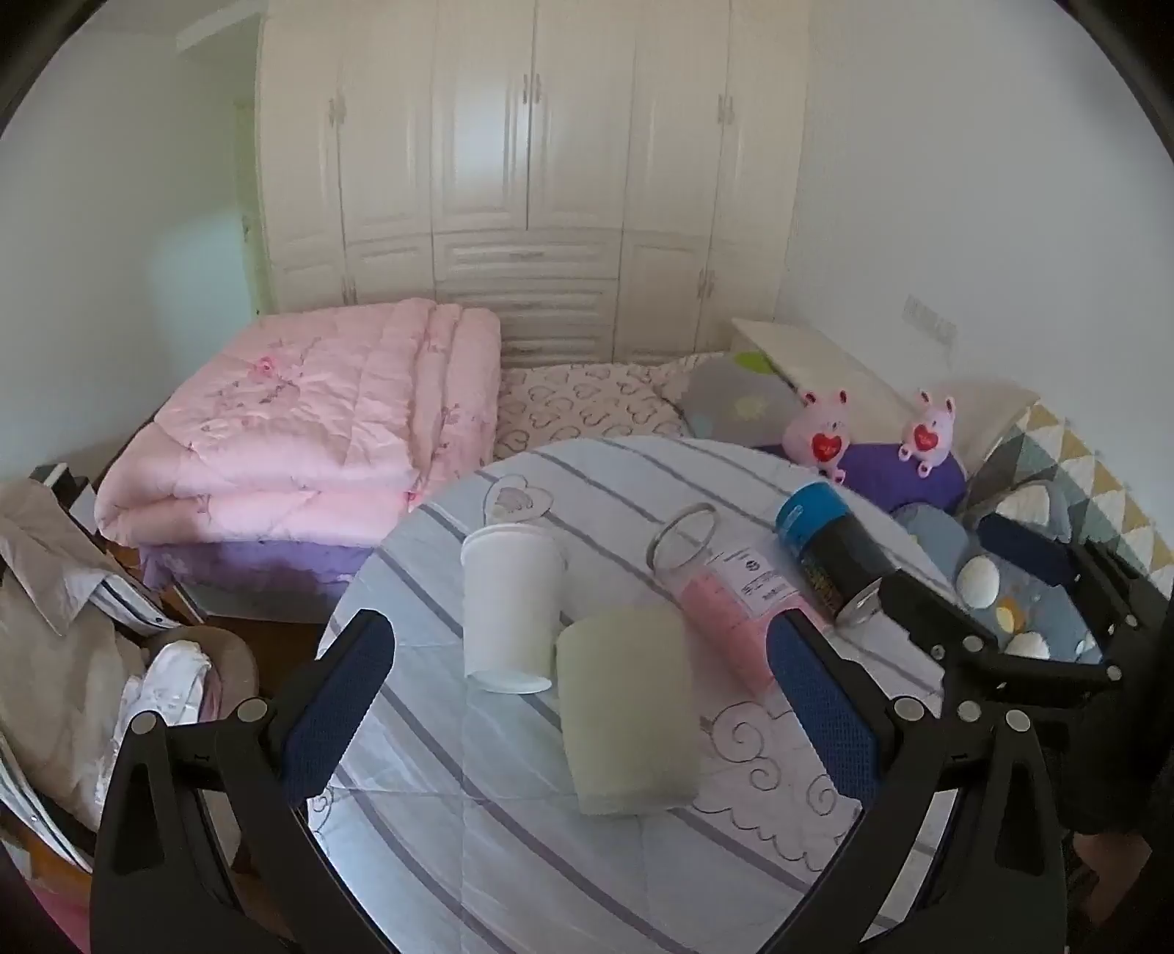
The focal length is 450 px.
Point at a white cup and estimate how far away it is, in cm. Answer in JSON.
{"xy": [511, 610], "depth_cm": 24.9}
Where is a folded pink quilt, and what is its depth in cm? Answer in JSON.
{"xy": [316, 426], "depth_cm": 76.2}
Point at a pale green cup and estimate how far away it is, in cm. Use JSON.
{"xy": [624, 709], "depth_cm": 19.6}
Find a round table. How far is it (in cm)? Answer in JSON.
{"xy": [734, 845], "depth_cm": 18.2}
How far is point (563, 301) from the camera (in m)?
1.83
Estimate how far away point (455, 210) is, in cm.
152.8
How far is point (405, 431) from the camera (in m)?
0.81
